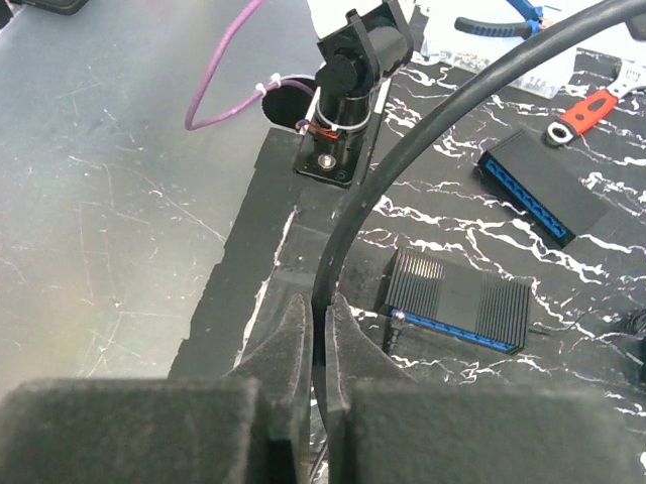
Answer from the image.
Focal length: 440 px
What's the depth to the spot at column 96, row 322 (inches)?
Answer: 16in
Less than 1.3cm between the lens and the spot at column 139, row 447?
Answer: no
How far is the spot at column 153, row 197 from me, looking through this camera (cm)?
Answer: 47cm
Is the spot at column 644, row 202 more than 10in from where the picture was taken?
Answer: yes
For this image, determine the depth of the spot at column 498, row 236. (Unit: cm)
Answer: 49cm
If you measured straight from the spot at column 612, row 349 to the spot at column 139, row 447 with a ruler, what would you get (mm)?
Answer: 518mm
